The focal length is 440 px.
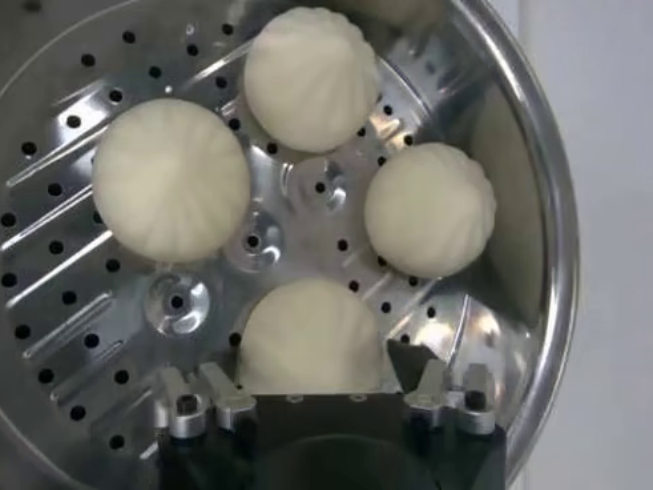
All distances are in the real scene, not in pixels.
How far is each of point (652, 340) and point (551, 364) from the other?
220 mm

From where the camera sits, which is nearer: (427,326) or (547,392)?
(547,392)

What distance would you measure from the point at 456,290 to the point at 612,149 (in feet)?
0.86

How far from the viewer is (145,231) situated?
184 millimetres

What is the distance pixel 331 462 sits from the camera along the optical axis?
12.7cm

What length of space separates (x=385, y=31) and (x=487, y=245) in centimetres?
13.6

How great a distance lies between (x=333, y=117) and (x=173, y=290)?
119mm

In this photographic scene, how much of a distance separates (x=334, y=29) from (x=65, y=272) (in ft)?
0.58

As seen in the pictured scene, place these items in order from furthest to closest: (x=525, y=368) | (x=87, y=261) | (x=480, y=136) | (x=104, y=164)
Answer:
(x=480, y=136), (x=525, y=368), (x=87, y=261), (x=104, y=164)

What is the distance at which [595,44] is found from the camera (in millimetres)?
449

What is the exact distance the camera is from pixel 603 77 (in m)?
0.44

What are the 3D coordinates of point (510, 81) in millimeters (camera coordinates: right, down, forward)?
(94, -84, 233)

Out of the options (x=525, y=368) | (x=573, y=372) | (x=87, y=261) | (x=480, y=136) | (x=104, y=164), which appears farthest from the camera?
(x=573, y=372)

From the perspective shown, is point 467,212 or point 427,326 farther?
point 427,326

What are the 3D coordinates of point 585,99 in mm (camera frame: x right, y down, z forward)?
(256, -144, 453)

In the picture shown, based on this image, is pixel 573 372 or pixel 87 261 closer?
pixel 87 261

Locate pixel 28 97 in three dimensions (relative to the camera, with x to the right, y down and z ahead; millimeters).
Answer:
(-141, -70, 198)

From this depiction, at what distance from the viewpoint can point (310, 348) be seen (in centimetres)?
23.2

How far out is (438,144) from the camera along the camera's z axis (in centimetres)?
25.5

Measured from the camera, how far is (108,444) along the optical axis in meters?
0.20

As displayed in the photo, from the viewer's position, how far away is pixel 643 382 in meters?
0.37

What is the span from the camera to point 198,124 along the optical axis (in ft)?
0.63
